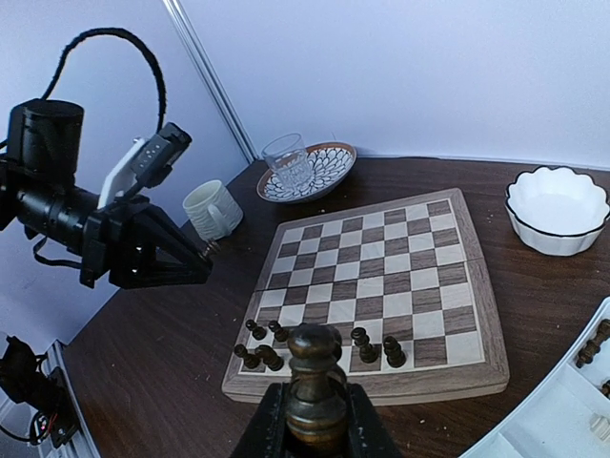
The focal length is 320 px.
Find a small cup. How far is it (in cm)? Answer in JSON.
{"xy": [214, 214], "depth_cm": 55.9}
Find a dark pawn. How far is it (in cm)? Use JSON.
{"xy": [251, 362], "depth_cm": 32.0}
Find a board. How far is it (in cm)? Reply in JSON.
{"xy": [395, 267], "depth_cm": 36.1}
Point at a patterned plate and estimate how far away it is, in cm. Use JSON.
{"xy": [331, 159], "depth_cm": 66.1}
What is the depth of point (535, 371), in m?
0.224
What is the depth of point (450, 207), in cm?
40.0
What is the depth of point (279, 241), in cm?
48.9
